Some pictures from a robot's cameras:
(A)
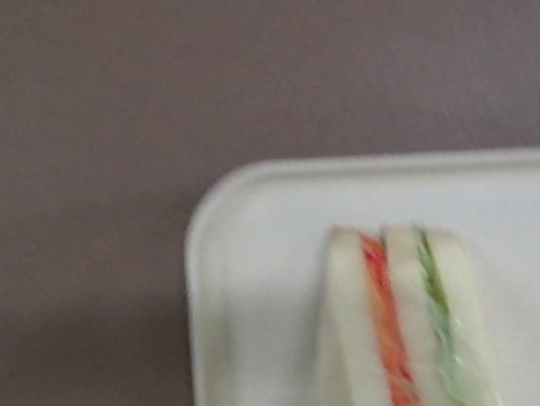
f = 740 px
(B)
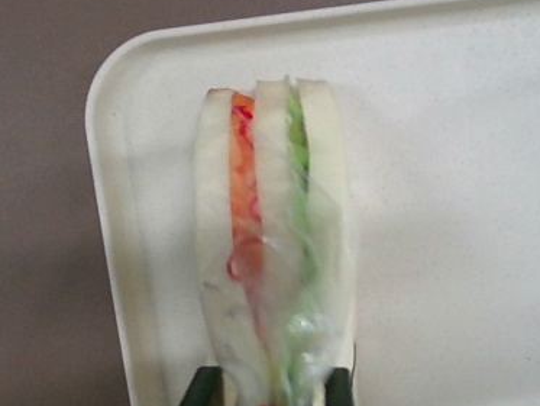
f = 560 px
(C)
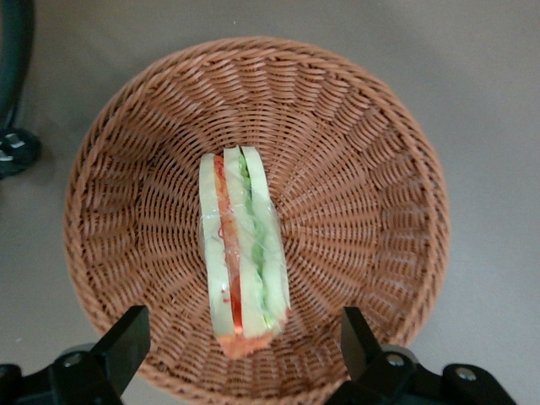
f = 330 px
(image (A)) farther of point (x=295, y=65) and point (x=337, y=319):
point (x=295, y=65)
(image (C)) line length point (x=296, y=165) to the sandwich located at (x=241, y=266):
11.6 cm
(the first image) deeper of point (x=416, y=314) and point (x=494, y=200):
point (x=494, y=200)
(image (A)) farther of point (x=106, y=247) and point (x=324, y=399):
point (x=106, y=247)
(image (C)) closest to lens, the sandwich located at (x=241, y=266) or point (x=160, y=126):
the sandwich located at (x=241, y=266)
